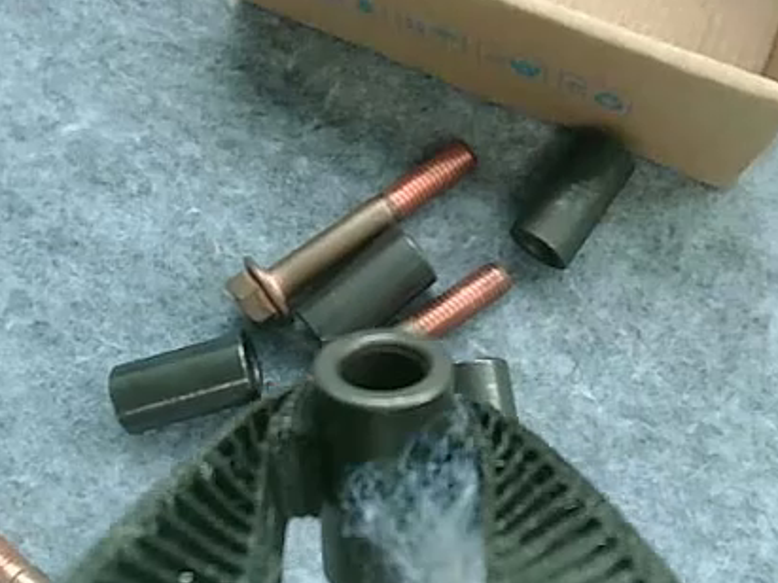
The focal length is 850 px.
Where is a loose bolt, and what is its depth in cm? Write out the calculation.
Position in the image: (347, 237)
Edge pixels: (238, 305), (476, 164)
Size in the image = √((476 − 238)² + (305 − 164)²) = 277 px
Real size ≈ 7.4 cm
Distance from the camera = focal length × real size ÷ size in the image = 850 × 7.4 ÷ 277 = 22.7 cm
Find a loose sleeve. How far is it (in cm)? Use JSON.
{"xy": [188, 381], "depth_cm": 20.8}
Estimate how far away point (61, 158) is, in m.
0.241
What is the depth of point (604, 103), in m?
0.214
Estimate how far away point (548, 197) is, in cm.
22.0
